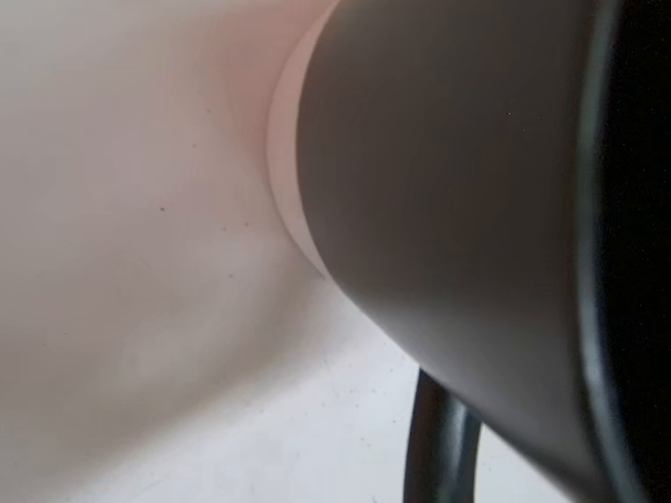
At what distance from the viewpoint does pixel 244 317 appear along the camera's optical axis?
0.135m

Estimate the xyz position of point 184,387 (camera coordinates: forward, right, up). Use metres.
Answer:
(0.132, -0.034, -0.028)

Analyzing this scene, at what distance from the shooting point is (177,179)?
125 millimetres

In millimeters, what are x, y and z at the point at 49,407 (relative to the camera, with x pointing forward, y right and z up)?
(122, -59, -30)

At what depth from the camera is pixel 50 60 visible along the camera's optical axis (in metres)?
0.112

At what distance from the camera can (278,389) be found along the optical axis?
14.1 cm

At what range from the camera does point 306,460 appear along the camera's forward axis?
147 millimetres

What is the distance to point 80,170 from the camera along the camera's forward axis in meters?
0.117

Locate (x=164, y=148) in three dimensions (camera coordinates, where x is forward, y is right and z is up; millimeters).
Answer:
(123, -36, 20)

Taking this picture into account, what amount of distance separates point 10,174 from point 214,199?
0.039m

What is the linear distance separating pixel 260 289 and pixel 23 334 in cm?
4.9

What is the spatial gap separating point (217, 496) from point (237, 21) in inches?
3.96

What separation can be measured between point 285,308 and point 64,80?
6.4cm

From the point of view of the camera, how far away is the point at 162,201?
0.408ft

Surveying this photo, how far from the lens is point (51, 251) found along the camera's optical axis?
0.117 meters

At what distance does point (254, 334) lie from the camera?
5.39 inches
